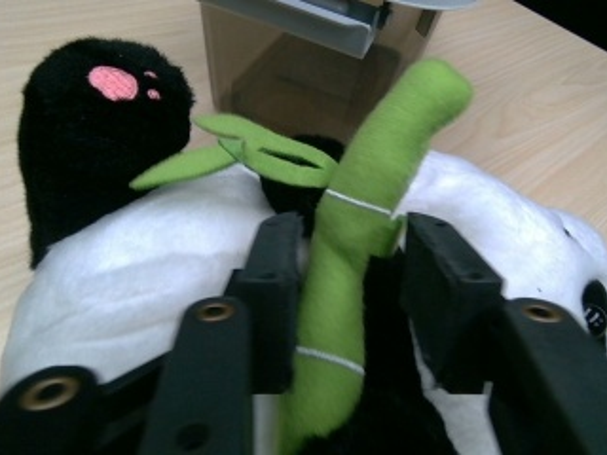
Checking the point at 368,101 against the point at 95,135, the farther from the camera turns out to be the point at 368,101.
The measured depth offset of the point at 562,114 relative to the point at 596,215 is 84mm.
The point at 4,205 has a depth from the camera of 228mm.
